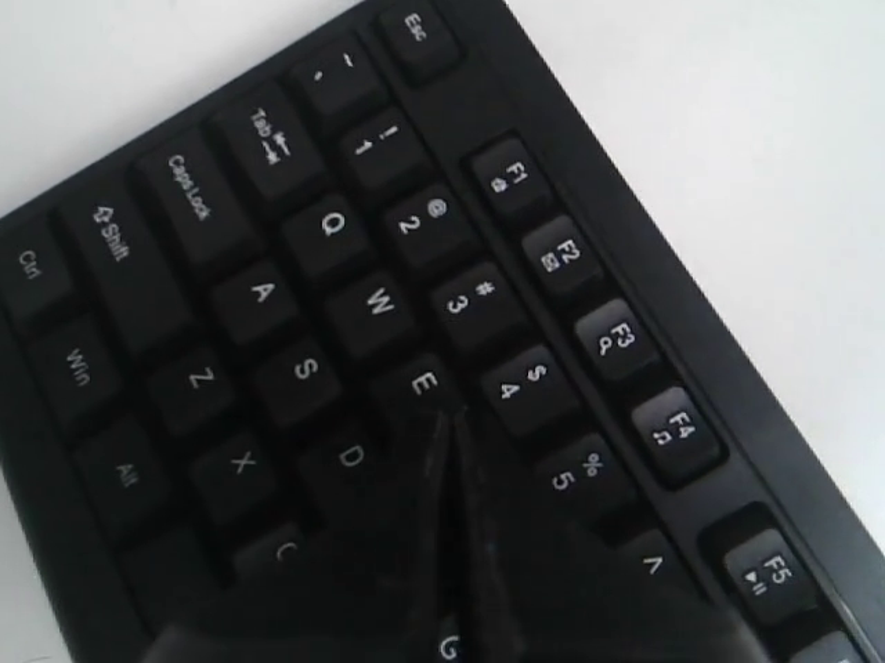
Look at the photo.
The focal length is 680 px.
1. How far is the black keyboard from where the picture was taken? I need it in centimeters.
13.7 centimetres
